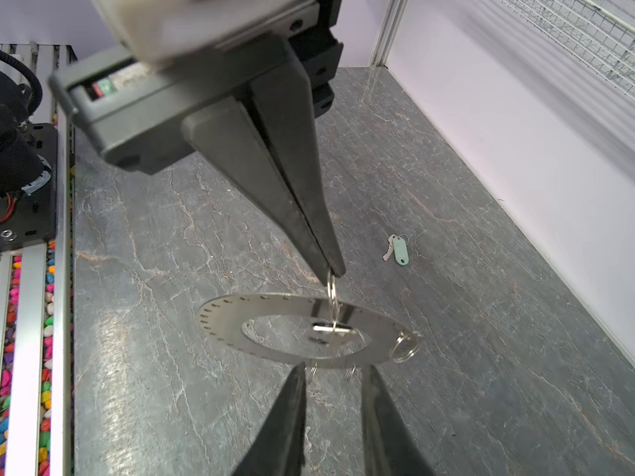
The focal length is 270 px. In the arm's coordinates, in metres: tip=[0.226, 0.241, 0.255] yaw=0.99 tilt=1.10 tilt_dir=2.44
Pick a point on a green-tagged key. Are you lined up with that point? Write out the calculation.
Green-tagged key: pixel (399, 243)
Going straight down, the gripper lands at: (280, 419)
Error right in the image ≈ 0.168 m
Error up in the image ≈ 0.232 m
Image right, in the arm's axes = (cos(yaw), sin(yaw)) = (cos(0.99), sin(0.99)) = (0.549, 0.836)
Image up, in the arm's axes = (-sin(yaw), cos(yaw)) = (-0.836, 0.549)
Move = error right × image right + error up × image up = 0.168 × (0.549, 0.836) + 0.232 × (-0.836, 0.549) = (-0.102, 0.268) m
Goal = tip + move = (0.226, 0.241) + (-0.102, 0.268) = (0.124, 0.509) m
Length of the move = √((-0.102)² + 0.268²) = 0.287 m
Lined up (within 0.02 m)? 0.287 ≥ 0.02, so no
